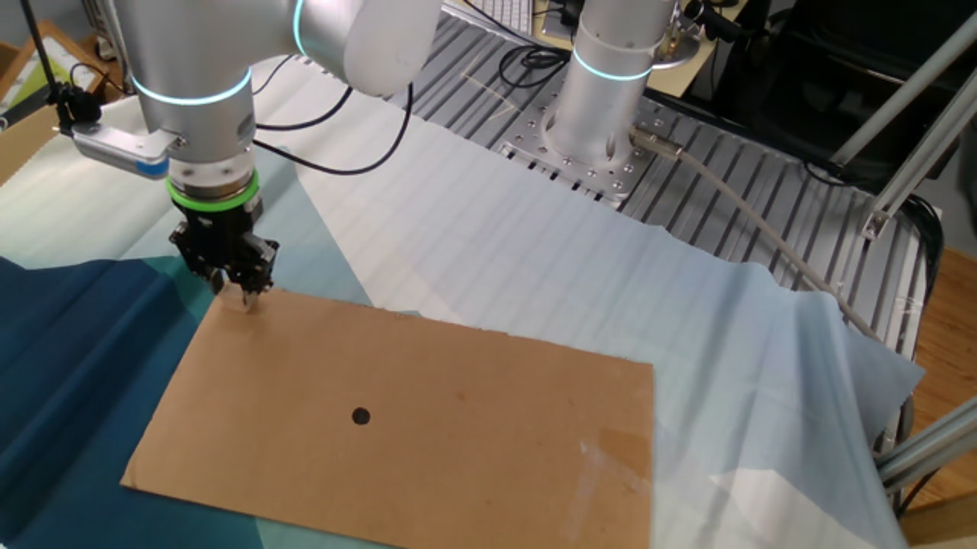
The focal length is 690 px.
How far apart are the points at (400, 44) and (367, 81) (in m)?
0.042
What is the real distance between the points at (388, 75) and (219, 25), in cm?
14.0
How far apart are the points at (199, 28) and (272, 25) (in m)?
0.062
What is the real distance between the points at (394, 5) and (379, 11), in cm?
1.3
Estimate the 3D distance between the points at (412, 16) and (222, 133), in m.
0.210
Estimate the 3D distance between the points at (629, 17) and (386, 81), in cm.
47.4
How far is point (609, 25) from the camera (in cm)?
95.9
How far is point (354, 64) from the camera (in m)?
0.577
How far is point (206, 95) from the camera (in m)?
0.600
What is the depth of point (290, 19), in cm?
59.0
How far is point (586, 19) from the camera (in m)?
0.989
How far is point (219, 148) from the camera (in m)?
0.648
